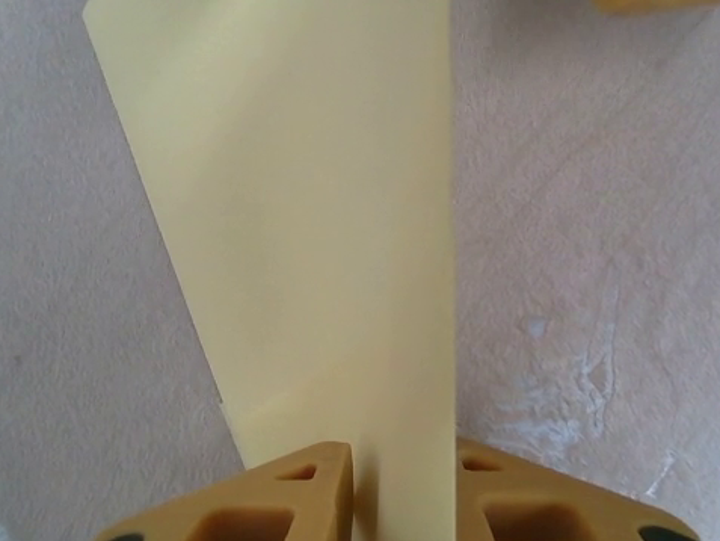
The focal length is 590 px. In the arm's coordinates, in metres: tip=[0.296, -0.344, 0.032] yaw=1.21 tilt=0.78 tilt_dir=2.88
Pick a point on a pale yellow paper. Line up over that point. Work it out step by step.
Pale yellow paper: pixel (313, 177)
Spot straight below the gripper: (386, 461)
Error right in the picture ~ -0.016 m
Error up in the picture ~ 0.055 m
Picture right, in the arm's axes = (cos(yaw), sin(yaw)) = (cos(1.21), sin(1.21)) = (0.353, 0.936)
Picture up, in the arm's axes = (-sin(yaw), cos(yaw)) = (-0.936, 0.353)
Move = error right * picture right + error up * picture up = -0.016 * (0.353, 0.936) + 0.055 * (-0.936, 0.353) = (-0.057, 0.004) m
New position = tip + move = (0.296, -0.344) + (-0.057, 0.004) = (0.239, -0.340) m
Distance to move = sqrt((-0.057)**2 + 0.004**2) = 0.057 m
Lined up to begin with (within 0.02 m)? 0.057 >= 0.02, so no
